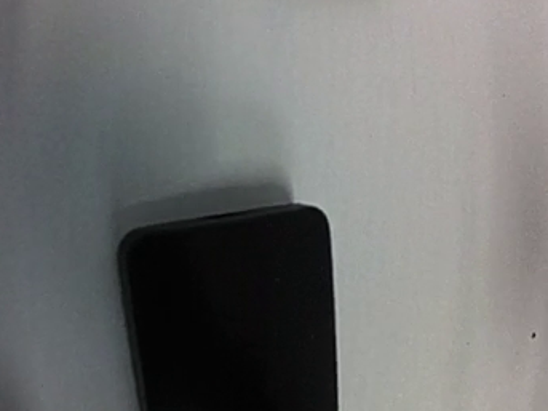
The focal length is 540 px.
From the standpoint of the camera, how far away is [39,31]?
84 millimetres

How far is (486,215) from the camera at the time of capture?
139 mm

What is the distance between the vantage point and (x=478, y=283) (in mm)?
139

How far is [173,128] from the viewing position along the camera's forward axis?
97 mm

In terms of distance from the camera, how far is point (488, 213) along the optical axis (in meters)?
0.140

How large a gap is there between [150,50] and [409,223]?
0.070 metres

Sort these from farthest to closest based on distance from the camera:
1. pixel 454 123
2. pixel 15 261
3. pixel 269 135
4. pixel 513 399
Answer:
pixel 513 399 → pixel 454 123 → pixel 269 135 → pixel 15 261

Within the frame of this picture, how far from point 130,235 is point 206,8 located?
4.6 centimetres

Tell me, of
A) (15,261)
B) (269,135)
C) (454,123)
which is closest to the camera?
(15,261)

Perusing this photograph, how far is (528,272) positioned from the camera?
0.151 metres

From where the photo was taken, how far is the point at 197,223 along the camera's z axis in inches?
3.59

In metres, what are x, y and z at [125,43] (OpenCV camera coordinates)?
(-0.026, -0.029, 0.092)

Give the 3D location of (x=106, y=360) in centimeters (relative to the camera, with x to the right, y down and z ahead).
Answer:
(-3.0, 2.8, 9.2)

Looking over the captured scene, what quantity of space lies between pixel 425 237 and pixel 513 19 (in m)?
0.073

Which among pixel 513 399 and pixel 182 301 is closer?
pixel 182 301

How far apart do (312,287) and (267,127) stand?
1.26 inches

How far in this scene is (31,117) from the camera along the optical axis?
3.32 inches

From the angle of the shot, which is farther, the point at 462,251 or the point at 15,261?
the point at 462,251

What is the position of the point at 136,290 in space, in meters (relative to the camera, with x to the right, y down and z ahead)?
(-0.021, 0.013, 0.083)

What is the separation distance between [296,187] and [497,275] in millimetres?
71

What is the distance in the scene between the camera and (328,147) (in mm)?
113

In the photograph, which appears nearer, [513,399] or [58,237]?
[58,237]

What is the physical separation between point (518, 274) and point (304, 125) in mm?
83
